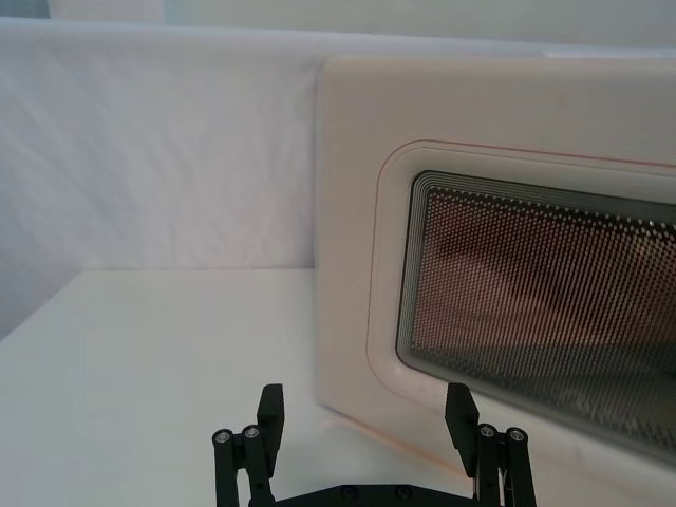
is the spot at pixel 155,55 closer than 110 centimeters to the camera yes
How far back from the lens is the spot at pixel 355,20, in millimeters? 568 millimeters
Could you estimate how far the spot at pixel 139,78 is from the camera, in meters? 0.464 meters
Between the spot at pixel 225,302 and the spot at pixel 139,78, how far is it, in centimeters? 27.0 centimeters
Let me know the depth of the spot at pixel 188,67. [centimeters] 46.4 centimeters
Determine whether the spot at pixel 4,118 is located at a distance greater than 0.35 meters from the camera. yes
